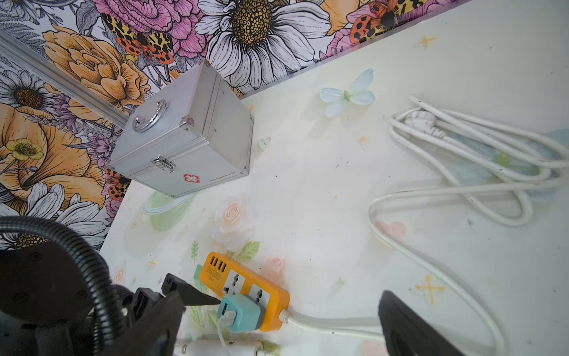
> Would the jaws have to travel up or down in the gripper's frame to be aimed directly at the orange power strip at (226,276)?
down
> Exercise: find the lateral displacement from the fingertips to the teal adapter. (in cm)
left 5.5 cm
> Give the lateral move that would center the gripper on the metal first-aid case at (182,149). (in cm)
left 18.2 cm
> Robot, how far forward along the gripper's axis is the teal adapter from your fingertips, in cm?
9.7 cm
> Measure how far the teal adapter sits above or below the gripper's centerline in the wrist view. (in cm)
down 14.1 cm
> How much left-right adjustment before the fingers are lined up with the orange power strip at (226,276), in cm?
left 8.6 cm
